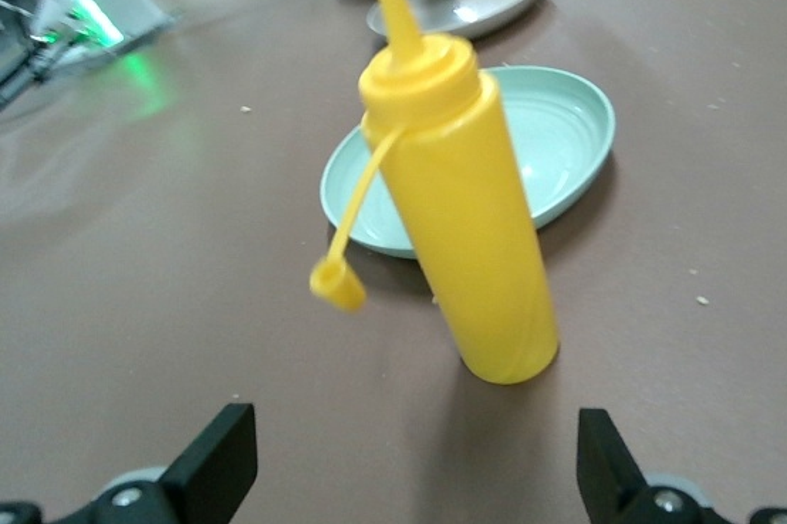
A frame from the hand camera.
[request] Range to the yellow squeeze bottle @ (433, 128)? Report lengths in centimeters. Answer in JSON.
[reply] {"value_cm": 16.6}
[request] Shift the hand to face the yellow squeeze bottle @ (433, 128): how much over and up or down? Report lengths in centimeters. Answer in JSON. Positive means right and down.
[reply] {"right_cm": 0.4, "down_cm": -8.6}
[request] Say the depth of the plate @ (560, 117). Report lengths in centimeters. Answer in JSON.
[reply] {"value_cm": 38.3}
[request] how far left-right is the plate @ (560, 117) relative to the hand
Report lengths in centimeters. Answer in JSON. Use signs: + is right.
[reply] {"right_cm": 8.4}
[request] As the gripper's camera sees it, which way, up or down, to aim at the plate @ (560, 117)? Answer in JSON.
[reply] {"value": "up"}
